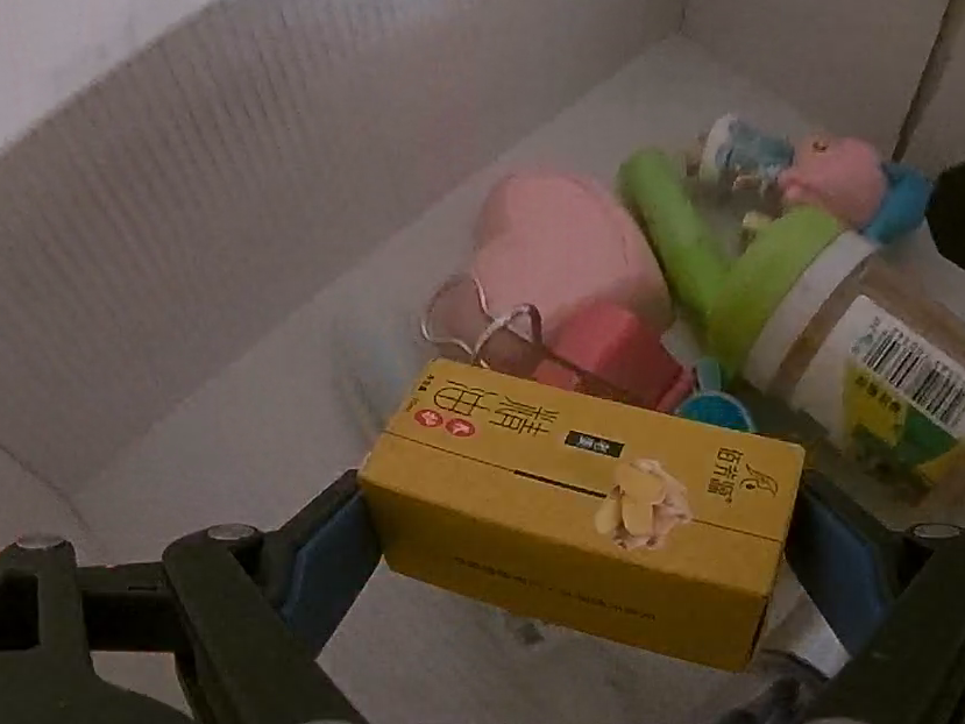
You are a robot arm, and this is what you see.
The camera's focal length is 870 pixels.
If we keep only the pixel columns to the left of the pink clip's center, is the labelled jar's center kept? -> no
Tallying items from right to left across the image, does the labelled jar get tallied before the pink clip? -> yes
